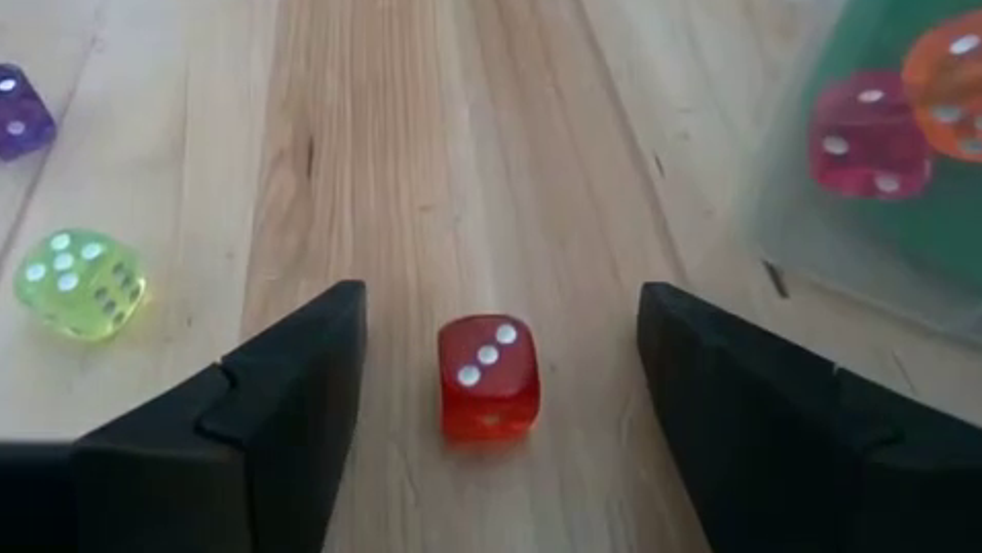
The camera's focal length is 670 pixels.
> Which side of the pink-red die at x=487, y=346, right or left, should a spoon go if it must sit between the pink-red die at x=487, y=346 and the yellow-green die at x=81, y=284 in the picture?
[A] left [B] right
[A] left
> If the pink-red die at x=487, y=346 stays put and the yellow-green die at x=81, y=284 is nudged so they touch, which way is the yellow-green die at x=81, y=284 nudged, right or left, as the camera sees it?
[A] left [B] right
[B] right
